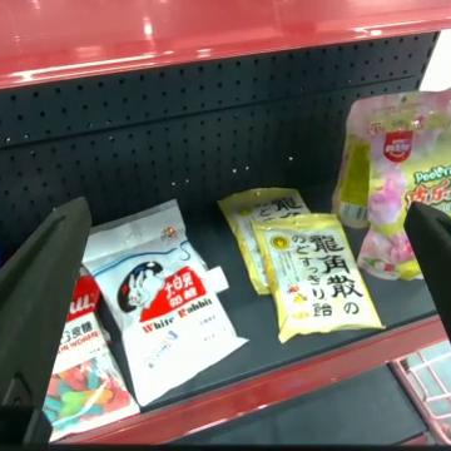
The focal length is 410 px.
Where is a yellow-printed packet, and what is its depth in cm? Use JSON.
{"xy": [322, 296], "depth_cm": 52.2}
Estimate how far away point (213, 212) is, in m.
0.656
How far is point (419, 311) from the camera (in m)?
0.543
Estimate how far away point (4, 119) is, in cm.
47.9
